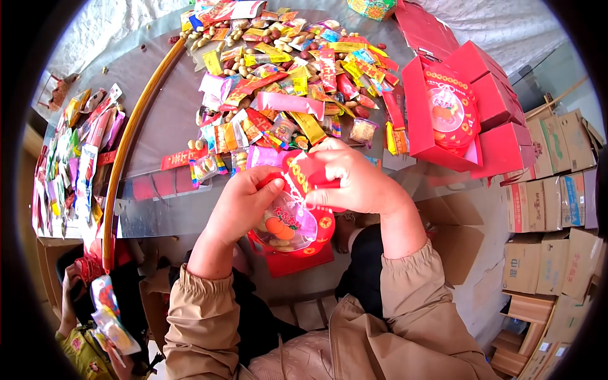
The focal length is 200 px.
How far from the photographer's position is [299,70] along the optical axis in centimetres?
34.3

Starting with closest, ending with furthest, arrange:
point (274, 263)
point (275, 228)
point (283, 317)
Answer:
point (275, 228) < point (274, 263) < point (283, 317)

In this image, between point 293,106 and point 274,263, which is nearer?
point 293,106

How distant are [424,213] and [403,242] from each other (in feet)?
2.629

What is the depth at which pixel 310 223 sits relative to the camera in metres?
0.297

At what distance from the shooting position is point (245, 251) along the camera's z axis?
0.751 meters

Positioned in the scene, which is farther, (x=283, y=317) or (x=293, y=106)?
(x=283, y=317)

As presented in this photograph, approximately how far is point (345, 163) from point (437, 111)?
32.8 cm

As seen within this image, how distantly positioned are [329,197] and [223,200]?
0.139 m

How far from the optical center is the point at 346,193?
0.241m

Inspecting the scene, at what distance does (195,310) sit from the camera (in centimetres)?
19.3

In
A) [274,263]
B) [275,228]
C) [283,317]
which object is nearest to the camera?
[275,228]

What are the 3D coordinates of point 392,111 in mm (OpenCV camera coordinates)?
(177, -187, 397)

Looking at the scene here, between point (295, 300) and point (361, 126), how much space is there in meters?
0.770

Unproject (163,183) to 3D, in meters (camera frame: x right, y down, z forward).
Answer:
(-0.497, -0.031, 0.497)

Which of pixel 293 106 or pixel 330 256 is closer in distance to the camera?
pixel 293 106

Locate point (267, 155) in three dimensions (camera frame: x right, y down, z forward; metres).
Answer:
(-0.080, -0.064, 0.317)

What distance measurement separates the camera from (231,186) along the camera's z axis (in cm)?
24.1

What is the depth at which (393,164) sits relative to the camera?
0.900 m

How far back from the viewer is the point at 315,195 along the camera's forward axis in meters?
0.252

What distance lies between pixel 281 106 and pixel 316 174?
0.466 feet

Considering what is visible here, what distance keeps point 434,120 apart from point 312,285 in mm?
776

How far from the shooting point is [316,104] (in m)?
0.317
